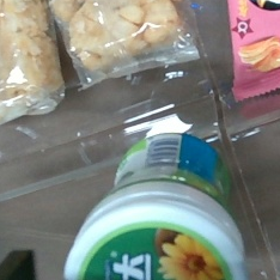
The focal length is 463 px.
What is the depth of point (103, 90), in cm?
29.2
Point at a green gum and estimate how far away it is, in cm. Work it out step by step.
Position in the image: (156, 272)
Endpoints: (63, 269), (241, 236)
Size in pixels = √((241 − 63)² + (269 − 236)²) = 181 px
True size ≈ 5.3 cm
Distance = focal length × true size / size in pixels = 463 × 5.3 / 181 = 13.6 cm
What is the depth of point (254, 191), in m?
0.303
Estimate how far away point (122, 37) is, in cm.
23.2
